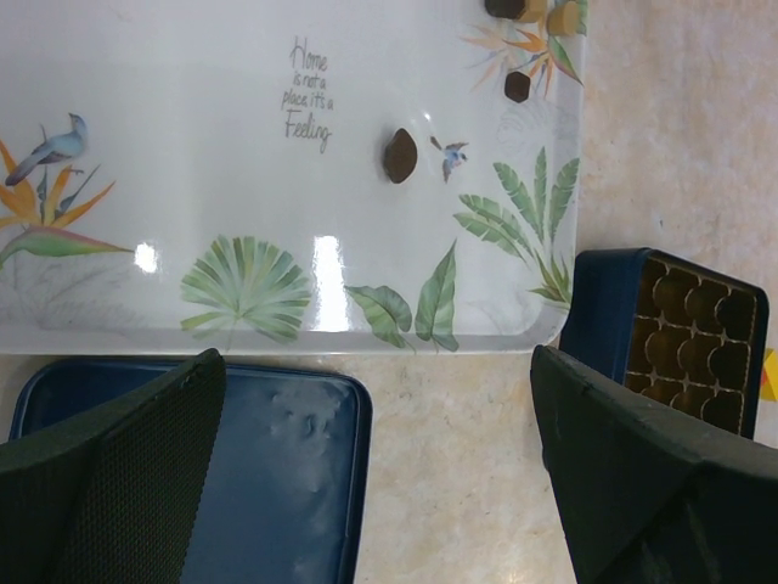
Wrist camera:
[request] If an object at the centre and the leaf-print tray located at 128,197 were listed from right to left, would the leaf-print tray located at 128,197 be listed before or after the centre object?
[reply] after
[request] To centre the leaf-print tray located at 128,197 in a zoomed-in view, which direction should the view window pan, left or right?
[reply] left
